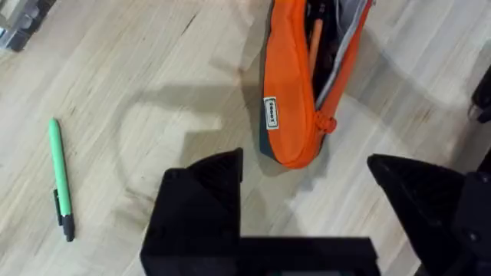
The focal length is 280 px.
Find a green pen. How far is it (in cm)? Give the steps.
Position in the image: (59, 178)
Edge pixels: (51, 118), (69, 242)
Apparent span = √((69 - 51)² + (242 - 118)²) = 125 px
Physical span ≈ 14.6 cm
Depth = focal length × physical span / apparent span = 280 × 14.6 / 125 = 32.7 cm
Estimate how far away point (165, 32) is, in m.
0.343
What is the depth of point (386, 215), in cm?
39.4
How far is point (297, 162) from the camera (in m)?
0.311
